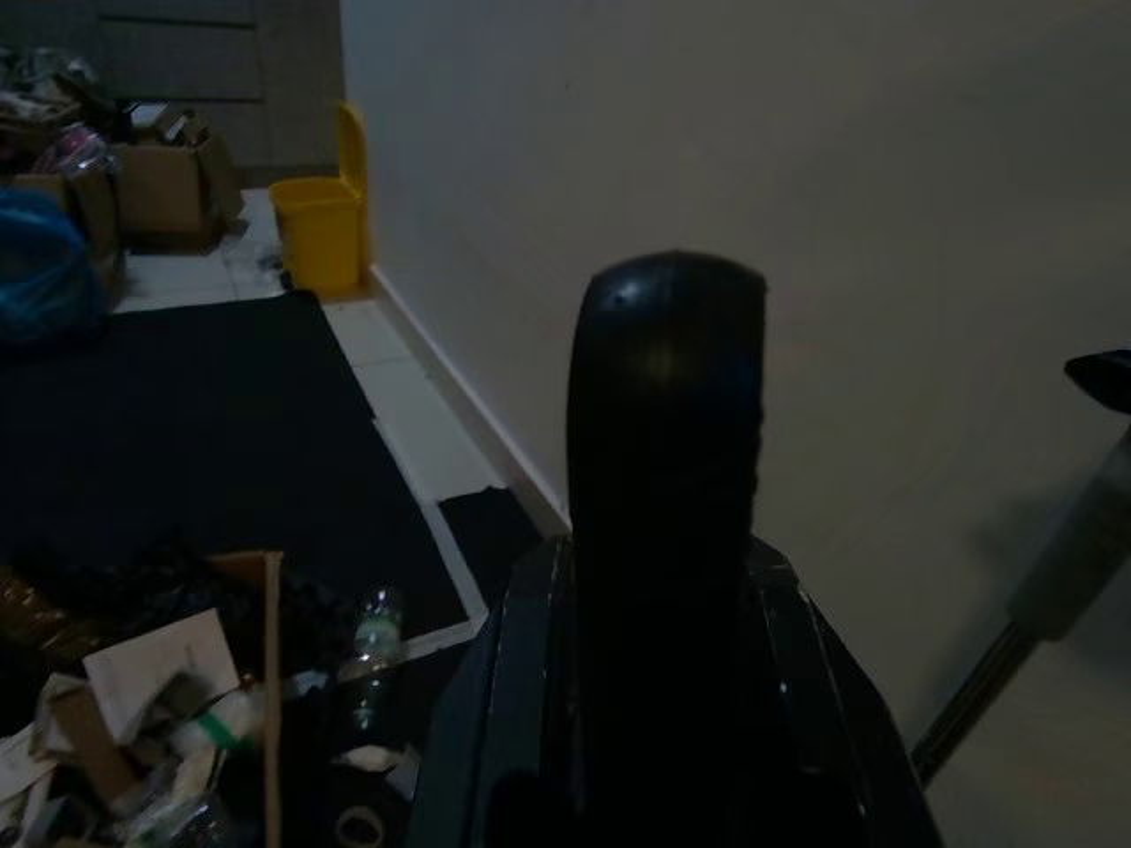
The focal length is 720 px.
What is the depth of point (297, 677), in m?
0.961
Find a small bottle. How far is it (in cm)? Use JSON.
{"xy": [382, 613], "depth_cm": 103.4}
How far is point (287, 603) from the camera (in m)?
1.028
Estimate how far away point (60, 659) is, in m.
0.773
